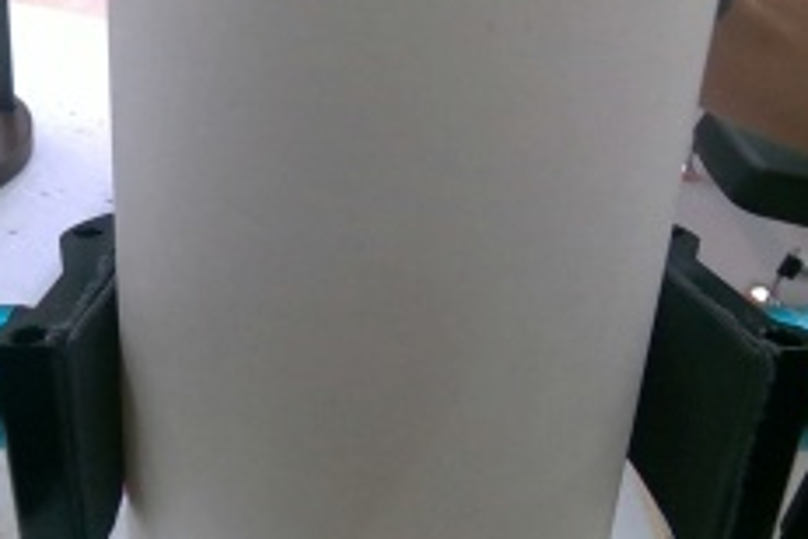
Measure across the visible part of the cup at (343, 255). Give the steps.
Actual size ~ 5.4 cm
Opposite edges: (117, 255), (662, 255)
Size in pixels = 662 - 117 = 545 px
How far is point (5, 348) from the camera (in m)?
0.076
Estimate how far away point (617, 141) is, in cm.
6.3
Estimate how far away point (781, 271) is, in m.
1.693
